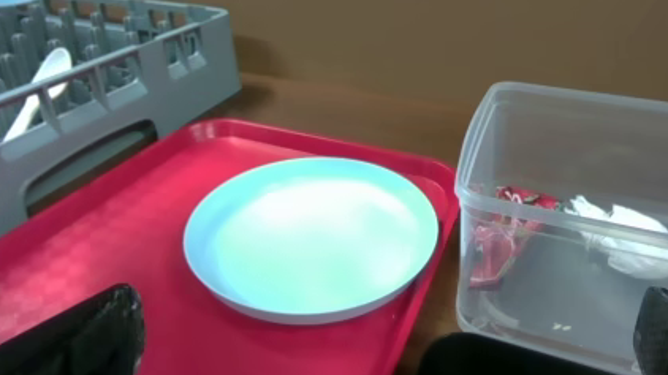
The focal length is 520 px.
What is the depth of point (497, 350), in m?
0.260
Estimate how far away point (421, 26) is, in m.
0.613
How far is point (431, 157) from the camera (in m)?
0.518
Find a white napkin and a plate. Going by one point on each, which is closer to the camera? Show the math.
White napkin: pixel (649, 263), depth ≈ 25.6 cm
Plate: pixel (311, 234), depth ≈ 39.5 cm
Compare the depths: 25.6 < 39.5
Closer to the camera: white napkin
